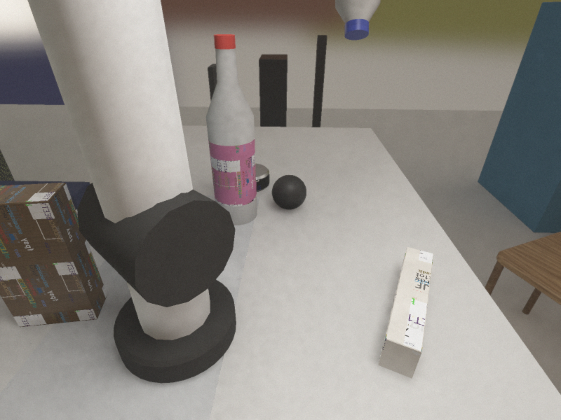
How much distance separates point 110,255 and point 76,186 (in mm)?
1479

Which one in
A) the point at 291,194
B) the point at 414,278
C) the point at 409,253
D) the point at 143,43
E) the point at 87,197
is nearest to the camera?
the point at 143,43

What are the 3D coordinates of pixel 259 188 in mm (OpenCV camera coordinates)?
(-45, -45, 692)

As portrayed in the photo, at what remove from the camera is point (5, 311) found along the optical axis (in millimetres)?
419

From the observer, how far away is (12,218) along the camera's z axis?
32.4 centimetres

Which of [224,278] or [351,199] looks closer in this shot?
[224,278]

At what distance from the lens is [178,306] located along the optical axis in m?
0.33

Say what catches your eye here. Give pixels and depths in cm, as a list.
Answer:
- bottle (231, 138): 50.5 cm
- box (408, 314): 36.2 cm
- ball (289, 192): 59.6 cm

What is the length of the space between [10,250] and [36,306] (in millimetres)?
82

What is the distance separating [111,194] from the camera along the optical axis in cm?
25.4

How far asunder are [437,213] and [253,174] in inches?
82.47

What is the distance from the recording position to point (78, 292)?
1.256 ft

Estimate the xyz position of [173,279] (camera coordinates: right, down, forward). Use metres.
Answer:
(-0.092, 0.060, 0.282)

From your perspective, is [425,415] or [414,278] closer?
[425,415]

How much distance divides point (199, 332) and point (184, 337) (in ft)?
0.05

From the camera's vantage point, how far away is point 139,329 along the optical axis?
355 millimetres

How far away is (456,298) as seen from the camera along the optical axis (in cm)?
44.4

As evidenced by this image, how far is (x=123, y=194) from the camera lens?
0.25 m
